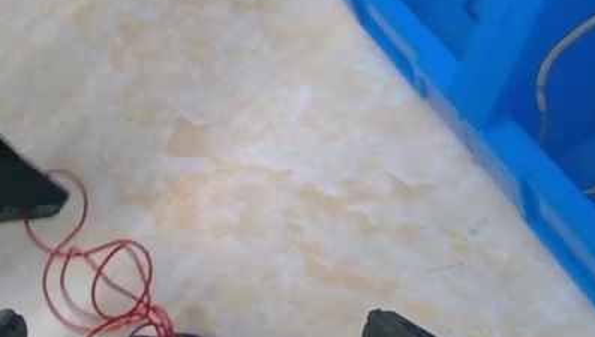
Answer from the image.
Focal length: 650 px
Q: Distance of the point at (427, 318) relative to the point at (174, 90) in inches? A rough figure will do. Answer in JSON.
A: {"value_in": 9}
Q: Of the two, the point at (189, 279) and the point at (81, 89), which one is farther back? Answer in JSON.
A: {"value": "point at (81, 89)"}
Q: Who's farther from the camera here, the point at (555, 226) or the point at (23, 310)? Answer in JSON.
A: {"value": "point at (23, 310)"}
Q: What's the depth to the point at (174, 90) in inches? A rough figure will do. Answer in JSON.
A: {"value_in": 18}
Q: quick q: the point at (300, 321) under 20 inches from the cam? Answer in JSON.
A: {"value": true}
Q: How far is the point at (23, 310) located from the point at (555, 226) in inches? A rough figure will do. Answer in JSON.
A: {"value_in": 12}
